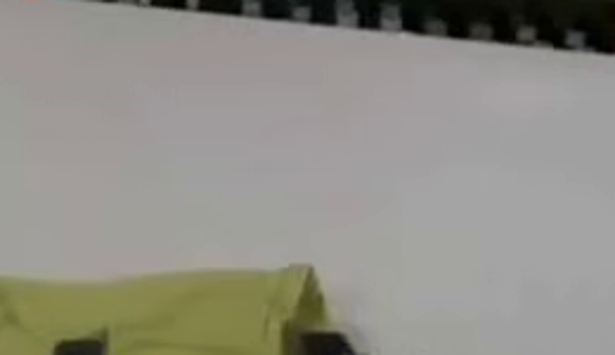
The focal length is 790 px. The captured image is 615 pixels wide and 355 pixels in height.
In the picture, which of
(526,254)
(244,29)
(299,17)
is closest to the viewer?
(526,254)

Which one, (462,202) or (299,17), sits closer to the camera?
(462,202)

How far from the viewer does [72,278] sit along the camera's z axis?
0.342 meters

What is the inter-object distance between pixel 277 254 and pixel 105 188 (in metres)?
0.100

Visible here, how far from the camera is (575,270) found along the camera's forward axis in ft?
1.323

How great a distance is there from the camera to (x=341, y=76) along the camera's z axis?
0.555 meters

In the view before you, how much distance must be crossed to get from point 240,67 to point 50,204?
20.3cm

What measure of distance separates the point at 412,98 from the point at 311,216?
0.164 meters

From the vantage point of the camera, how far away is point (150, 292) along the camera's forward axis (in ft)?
1.113

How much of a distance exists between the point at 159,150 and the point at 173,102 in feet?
0.190

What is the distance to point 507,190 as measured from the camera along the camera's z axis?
45.7cm

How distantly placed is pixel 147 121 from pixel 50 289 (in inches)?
6.30

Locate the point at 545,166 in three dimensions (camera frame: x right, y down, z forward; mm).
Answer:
(136, -6, 486)

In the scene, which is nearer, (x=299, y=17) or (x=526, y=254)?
(x=526, y=254)

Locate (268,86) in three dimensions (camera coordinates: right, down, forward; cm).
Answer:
(-2.8, -6.1, 52.7)

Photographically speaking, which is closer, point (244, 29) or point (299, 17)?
point (244, 29)

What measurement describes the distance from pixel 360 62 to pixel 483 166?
0.468 ft

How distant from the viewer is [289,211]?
1.347 feet

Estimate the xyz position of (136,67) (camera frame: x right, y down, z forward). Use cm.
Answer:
(-11.8, -7.5, 52.6)

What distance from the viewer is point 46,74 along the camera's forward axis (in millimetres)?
503

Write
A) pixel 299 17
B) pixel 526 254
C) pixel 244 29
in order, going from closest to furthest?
pixel 526 254 < pixel 244 29 < pixel 299 17

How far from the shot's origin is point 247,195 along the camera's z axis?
417mm

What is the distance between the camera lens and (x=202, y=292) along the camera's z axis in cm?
34.4
